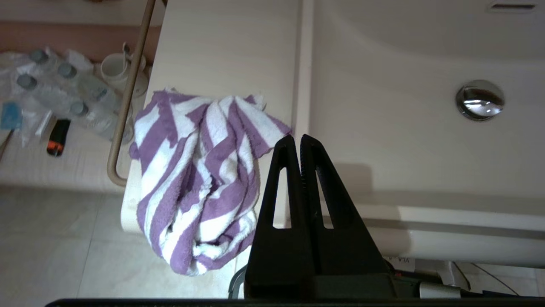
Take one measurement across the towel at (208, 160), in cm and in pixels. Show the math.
True size ≈ 21.4 cm
Opposite edges: (201, 273), (213, 98)
Size in the image = √((213 − 201)² + (273 − 98)²) = 175 px
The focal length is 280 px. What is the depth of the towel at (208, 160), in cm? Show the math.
Distance = focal length × true size ÷ size in the image = 280 × 21.4 ÷ 175 = 34.2 cm
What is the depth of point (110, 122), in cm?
74.2
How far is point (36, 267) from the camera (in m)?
1.147
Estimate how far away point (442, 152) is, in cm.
42.5
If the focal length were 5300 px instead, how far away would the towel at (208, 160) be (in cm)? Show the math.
Distance = focal length × true size ÷ size in the image = 5300 × 21.4 ÷ 175 = 648.1 cm
